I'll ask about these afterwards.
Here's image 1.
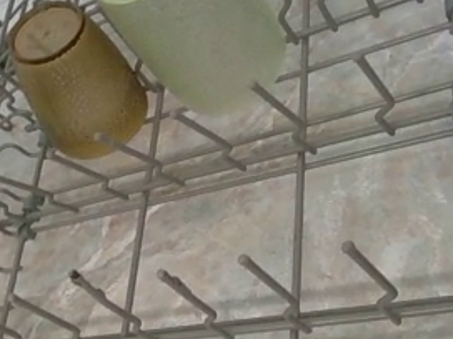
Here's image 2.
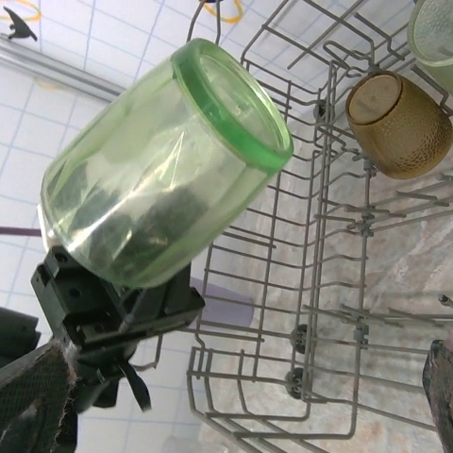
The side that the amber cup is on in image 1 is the left.
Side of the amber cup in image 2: right.
